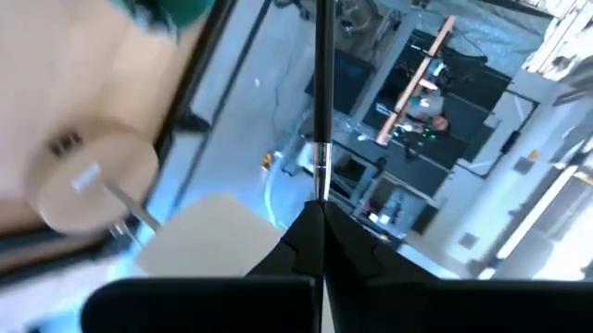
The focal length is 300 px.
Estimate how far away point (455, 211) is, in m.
3.797
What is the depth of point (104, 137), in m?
0.329
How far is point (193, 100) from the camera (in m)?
0.434
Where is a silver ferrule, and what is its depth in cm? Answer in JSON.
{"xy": [321, 172], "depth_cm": 10.0}
